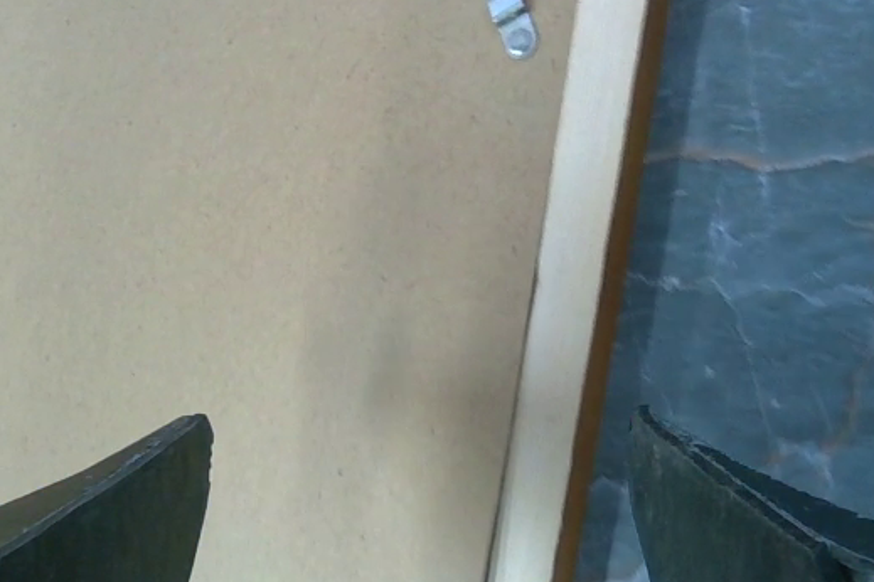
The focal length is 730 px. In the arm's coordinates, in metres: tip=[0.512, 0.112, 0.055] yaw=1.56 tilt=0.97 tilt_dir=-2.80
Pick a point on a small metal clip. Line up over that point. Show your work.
Small metal clip: at (509, 15)
Going straight down, the gripper lands at: (472, 416)
Gap right in the picture ≈ 0.009 m
Gap up in the picture ≈ 0.096 m
Picture right, in the arm's axes = (cos(yaw), sin(yaw)) = (cos(1.56), sin(1.56)) = (0.011, 1.000)
Picture up, in the arm's axes = (-sin(yaw), cos(yaw)) = (-1.000, 0.011)
Move = gap right * picture right + gap up * picture up = 0.009 * (0.011, 1.000) + 0.096 * (-1.000, 0.011) = (-0.096, 0.010) m
New position = tip + move = (0.512, 0.112) + (-0.096, 0.010) = (0.416, 0.122) m
Distance to move = sqrt((-0.096)^2 + 0.010^2) = 0.097 m
Already lined up (within 0.02 m)? 0.097 >= 0.02, so no
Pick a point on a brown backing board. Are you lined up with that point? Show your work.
Brown backing board: at (152, 169)
Going straight down, the gripper lands at: (472, 416)
Gap right in the picture ≈ -0.112 m
Gap up in the picture ≈ 0.073 m
Picture right, in the arm's axes = (cos(yaw), sin(yaw)) = (cos(1.56), sin(1.56)) = (0.011, 1.000)
Picture up, in the arm's axes = (-sin(yaw), cos(yaw)) = (-1.000, 0.011)
Move = gap right * picture right + gap up * picture up = -0.112 * (0.011, 1.000) + 0.073 * (-1.000, 0.011) = (-0.074, -0.111) m
New position = tip + move = (0.512, 0.112) + (-0.074, -0.111) = (0.438, 0.001) m
Distance to move = sqrt((-0.074)^2 + (-0.111)^2) = 0.133 m
Lined up (within 0.02 m)? 0.133 >= 0.02, so no
